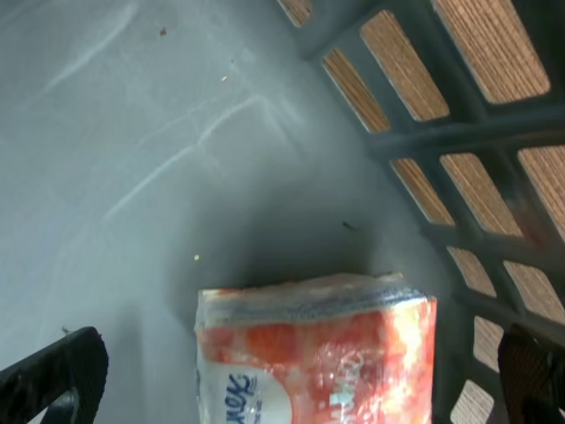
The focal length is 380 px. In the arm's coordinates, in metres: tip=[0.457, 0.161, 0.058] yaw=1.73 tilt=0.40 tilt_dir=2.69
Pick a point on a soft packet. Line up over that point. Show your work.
Soft packet: pixel (316, 346)
Spot straight below the gripper: (296, 339)
Offset right in the image ≈ 0.005 m
Offset up in the image ≈ -0.003 m
Image right, in the arm's axes = (cos(yaw), sin(yaw)) = (cos(1.73), sin(1.73)) = (-0.159, 0.987)
Image up, in the arm's axes = (-sin(yaw), cos(yaw)) = (-0.987, -0.159)
Move = offset right * image right + offset up * image up = 0.005 * (-0.159, 0.987) + (-0.003) * (-0.987, -0.159) = (0.002, 0.005) m
Target = tip + move = (0.457, 0.161) + (0.002, 0.005) = (0.459, 0.166) m
Distance to move = sqrt(0.002^2 + 0.005^2) = 0.005 m
Lined up already (within 0.02 m)? 0.005 < 0.02, so yes
